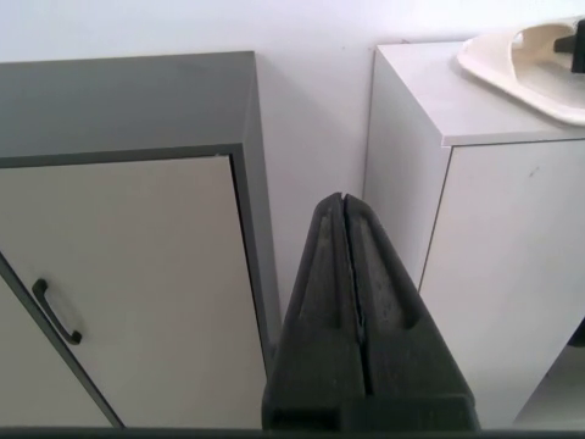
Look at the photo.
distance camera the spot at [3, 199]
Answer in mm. about 350 mm
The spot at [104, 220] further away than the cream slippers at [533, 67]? no
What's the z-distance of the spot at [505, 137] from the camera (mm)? about 327 mm
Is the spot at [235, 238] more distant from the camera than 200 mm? yes
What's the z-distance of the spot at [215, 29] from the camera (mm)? about 512 mm
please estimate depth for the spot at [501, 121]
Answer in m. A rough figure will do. about 0.34 m
